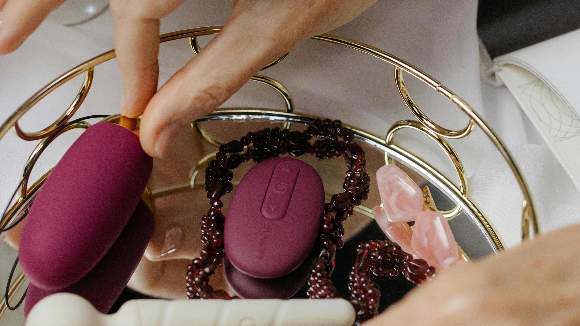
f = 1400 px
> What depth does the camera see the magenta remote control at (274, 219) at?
The camera is 55.9 centimeters from the magenta remote control at (274, 219).
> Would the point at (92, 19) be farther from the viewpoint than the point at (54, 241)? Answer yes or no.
yes
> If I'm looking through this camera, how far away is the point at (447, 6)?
Depth: 67.9 centimeters.
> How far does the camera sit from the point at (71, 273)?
Somewhere near 53.8 centimeters.
